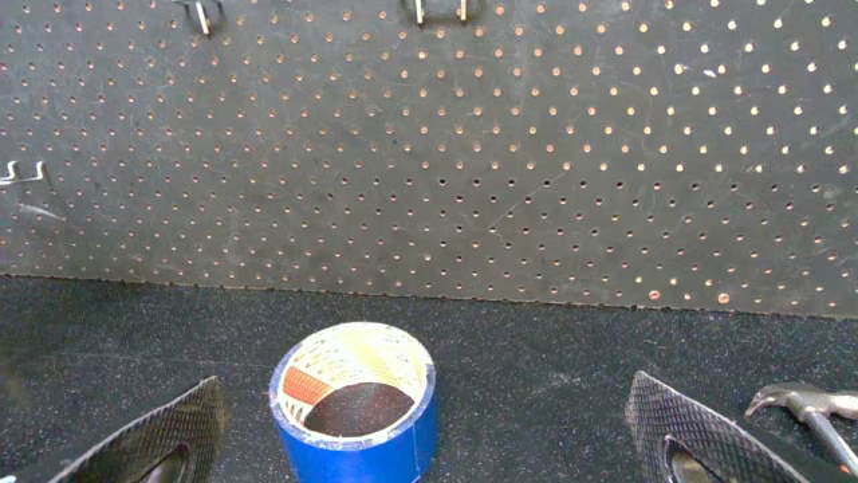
Input: Is the hammer located at (811, 403)'s pixel x-coordinate greater than half the image width?
Output: yes
Input: In standard pixel coordinates, does the blue tape roll located at (385, 456) have a larger x-coordinate than the hammer located at (811, 403)?
Output: no
